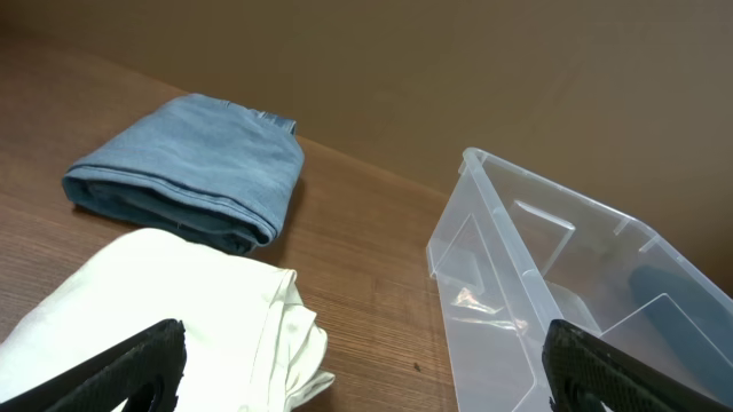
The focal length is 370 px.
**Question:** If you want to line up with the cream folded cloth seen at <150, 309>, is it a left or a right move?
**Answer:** left

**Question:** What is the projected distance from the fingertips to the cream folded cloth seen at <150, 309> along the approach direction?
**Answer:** 7.8 cm

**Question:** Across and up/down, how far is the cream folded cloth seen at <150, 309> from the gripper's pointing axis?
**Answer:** left 11.3 cm, down 6.1 cm

